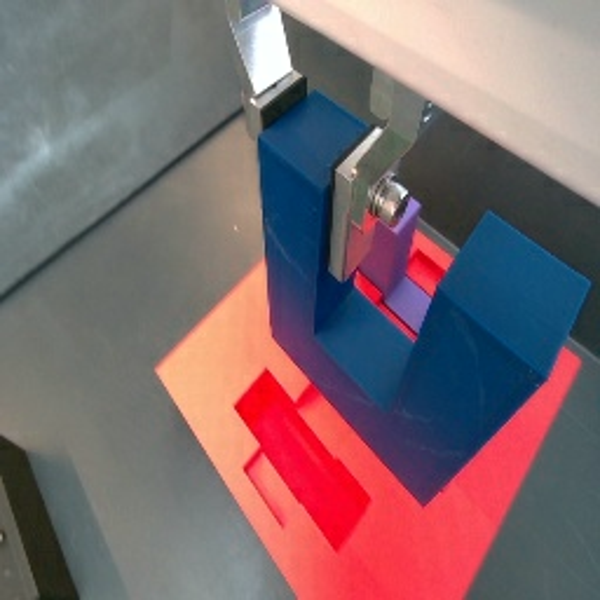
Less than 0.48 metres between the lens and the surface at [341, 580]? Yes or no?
Yes
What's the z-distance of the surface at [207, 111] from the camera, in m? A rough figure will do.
0.50
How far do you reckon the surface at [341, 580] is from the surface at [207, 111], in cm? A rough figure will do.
45
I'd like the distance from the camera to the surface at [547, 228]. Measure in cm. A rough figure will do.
33
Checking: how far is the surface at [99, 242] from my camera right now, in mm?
427
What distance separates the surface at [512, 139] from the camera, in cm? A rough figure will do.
7
